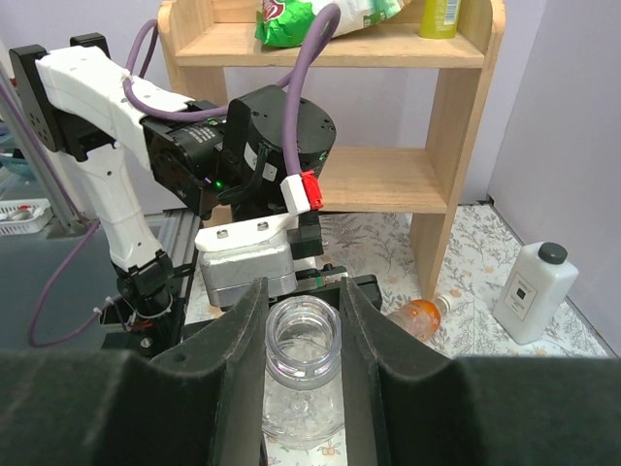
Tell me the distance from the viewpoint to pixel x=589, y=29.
62.8 centimeters
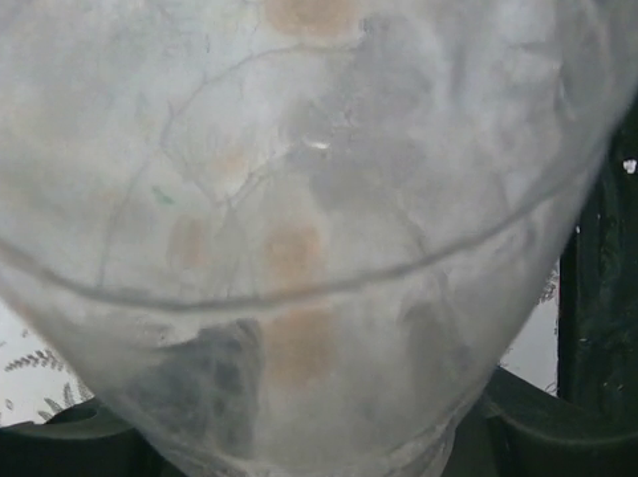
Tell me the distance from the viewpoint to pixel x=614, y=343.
21.3 centimeters
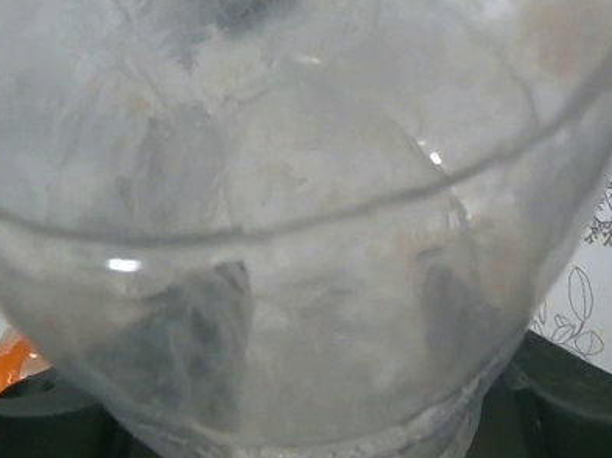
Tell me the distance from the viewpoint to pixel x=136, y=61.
27.4 centimeters
